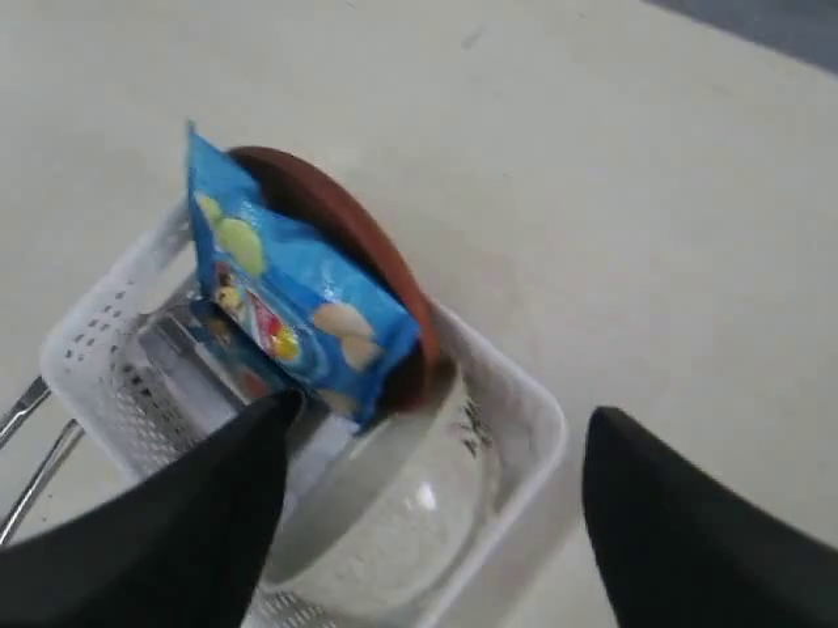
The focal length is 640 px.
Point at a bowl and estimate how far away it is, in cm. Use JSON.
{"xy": [397, 509], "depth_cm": 24.0}
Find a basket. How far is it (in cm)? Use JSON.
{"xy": [132, 421], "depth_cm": 32.4}
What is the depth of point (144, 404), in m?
0.33
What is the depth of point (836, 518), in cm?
30.2
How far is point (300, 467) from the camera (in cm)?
36.0
